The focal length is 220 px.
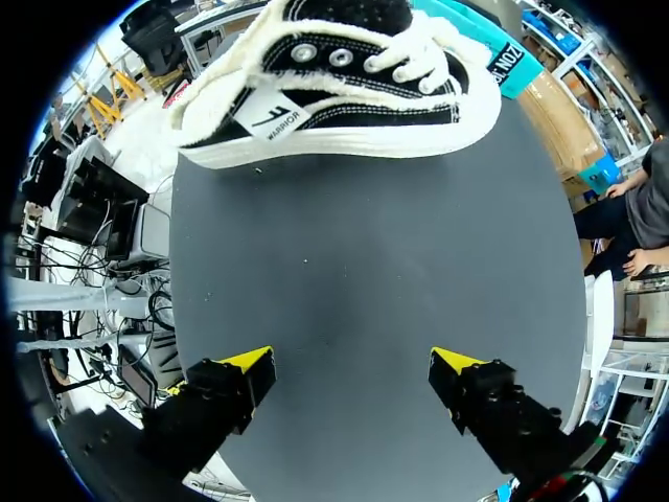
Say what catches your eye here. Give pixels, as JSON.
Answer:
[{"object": "shoe", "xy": [345, 73]}]

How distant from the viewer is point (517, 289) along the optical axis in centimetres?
22.8

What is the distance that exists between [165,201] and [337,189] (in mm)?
1248

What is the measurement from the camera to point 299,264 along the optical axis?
7.91 inches

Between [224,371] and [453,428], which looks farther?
[453,428]

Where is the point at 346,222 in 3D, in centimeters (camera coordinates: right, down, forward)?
(-0.2, -4.4, 21.0)

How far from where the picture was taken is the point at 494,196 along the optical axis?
0.239 m

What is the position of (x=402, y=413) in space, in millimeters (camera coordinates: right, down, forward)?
(58, 158, 194)

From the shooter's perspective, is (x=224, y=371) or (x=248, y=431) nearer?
(x=224, y=371)

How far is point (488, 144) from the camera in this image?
253mm

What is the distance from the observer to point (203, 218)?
0.639 feet

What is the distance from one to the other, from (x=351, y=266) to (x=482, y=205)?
0.186 meters

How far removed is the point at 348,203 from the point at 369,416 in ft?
0.726

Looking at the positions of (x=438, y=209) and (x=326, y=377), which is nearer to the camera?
(x=326, y=377)

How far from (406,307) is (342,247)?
0.085 meters

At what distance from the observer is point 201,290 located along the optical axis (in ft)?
0.612

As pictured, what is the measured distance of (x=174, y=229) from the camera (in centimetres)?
18.9

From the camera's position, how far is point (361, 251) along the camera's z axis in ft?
0.685
